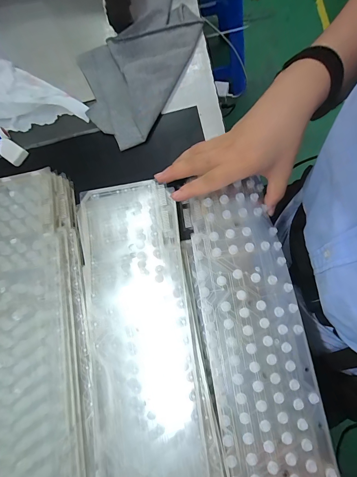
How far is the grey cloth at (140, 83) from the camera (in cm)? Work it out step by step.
Opposite edges: (88, 111), (202, 34)
True size ≈ 18.7 cm
Apparent size = √((202 − 88)² + (111 − 34)²) = 138 px
Focal length ≈ 270 px
Distance from the camera = focal length × true size ÷ apparent size = 270 × 18.7 ÷ 138 = 36.6 cm
